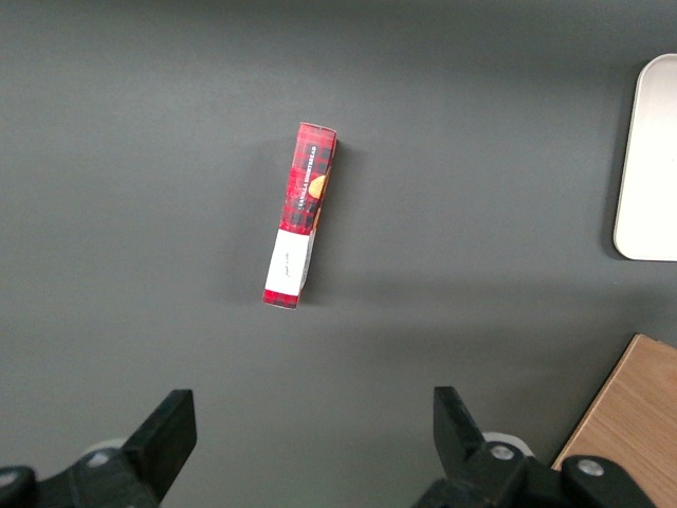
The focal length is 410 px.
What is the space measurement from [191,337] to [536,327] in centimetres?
48.4

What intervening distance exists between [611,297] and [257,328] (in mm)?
497

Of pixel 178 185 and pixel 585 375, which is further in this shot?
pixel 585 375

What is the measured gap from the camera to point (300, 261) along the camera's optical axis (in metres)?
0.471

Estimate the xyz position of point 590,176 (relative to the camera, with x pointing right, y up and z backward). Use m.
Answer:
(0.331, 0.111, -0.541)

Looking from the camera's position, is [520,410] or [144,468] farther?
[520,410]

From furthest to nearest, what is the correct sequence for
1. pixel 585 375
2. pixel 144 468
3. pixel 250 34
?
pixel 585 375 → pixel 250 34 → pixel 144 468

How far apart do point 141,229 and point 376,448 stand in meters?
0.456

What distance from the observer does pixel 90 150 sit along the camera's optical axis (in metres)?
0.521

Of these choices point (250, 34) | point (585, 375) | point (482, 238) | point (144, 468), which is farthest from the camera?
point (585, 375)

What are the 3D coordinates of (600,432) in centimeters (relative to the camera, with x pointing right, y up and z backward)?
(35.7, -23.8, -56.2)

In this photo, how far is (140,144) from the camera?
52.0 cm

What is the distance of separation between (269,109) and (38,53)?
11.26 inches

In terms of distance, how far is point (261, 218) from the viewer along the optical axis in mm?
540

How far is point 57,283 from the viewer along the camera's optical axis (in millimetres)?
551

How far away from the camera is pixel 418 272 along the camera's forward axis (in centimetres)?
55.8

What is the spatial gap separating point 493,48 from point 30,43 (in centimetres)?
56.7

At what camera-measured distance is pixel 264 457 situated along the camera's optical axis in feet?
1.994

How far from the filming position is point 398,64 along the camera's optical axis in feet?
1.668

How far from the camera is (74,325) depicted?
0.563 meters

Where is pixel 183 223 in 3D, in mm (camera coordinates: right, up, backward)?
(-208, 47, -540)

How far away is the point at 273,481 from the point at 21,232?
495 millimetres
